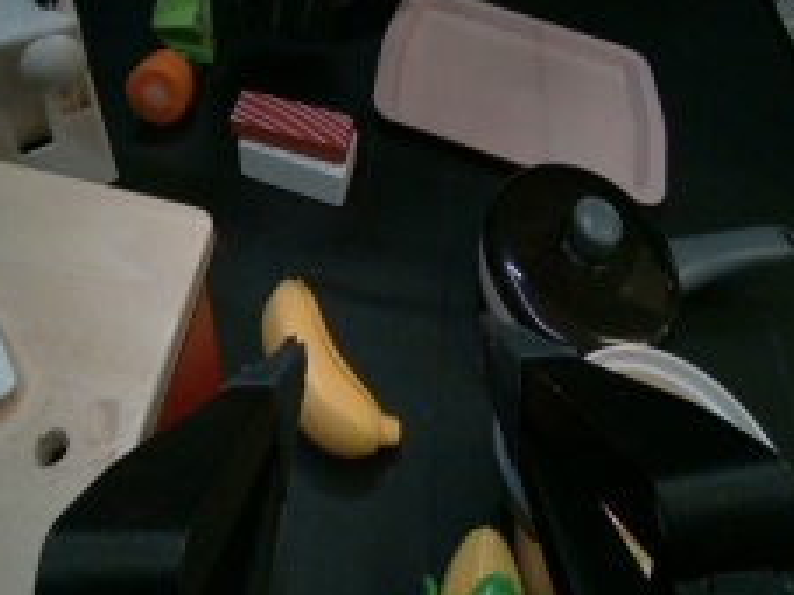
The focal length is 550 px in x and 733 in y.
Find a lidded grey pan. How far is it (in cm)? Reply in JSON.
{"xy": [599, 260], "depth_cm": 30.7}
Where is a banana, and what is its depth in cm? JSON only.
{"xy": [334, 369], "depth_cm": 28.2}
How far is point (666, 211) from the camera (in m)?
0.427
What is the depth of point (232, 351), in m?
0.320
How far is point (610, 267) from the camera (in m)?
0.310
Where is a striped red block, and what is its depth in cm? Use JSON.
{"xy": [295, 141], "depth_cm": 36.7}
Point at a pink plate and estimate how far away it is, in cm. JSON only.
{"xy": [526, 89], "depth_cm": 47.6}
